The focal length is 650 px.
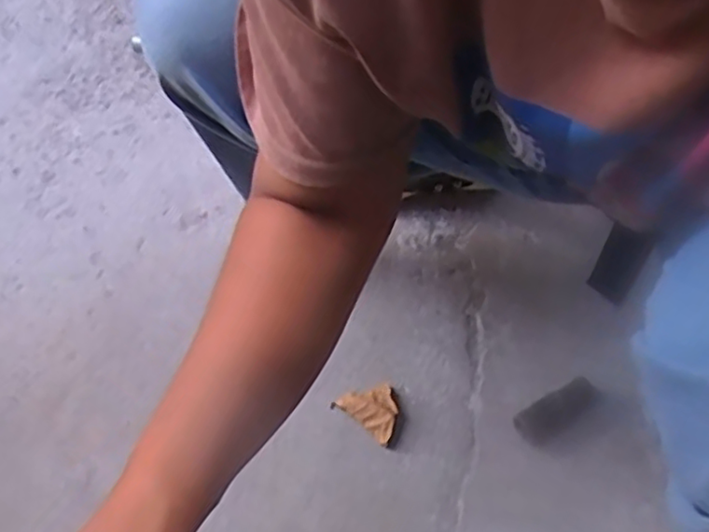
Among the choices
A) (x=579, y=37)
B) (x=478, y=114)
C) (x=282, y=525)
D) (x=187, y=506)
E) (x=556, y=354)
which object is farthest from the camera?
(x=556, y=354)

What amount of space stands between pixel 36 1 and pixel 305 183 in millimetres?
898

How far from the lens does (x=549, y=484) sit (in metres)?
0.574

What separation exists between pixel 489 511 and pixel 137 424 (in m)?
0.342

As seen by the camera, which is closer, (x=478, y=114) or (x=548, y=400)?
(x=478, y=114)

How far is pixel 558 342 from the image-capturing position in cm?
64.2

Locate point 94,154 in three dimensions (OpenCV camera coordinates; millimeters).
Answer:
(-337, -145, 847)

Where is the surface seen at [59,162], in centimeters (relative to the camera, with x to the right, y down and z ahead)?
(-38.2, -13.3, 84.4)

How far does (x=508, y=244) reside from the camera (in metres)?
0.725

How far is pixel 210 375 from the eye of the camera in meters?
0.332

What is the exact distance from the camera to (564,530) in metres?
0.552

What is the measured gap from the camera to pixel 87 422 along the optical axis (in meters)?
0.638

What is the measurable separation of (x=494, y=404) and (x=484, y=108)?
35.2 cm

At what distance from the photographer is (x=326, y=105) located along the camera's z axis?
0.314m

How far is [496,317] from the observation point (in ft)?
2.205

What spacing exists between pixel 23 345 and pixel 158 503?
1.608 ft

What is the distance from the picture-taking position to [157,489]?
28.3 cm

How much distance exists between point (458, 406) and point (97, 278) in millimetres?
424

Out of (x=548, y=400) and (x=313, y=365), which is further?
(x=548, y=400)

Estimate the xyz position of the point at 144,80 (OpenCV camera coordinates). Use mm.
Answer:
(-298, -262, 923)

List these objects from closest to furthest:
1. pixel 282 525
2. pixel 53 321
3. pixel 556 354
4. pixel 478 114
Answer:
pixel 478 114 < pixel 282 525 < pixel 556 354 < pixel 53 321

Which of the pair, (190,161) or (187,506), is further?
(190,161)

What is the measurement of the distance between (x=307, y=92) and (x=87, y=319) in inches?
19.67
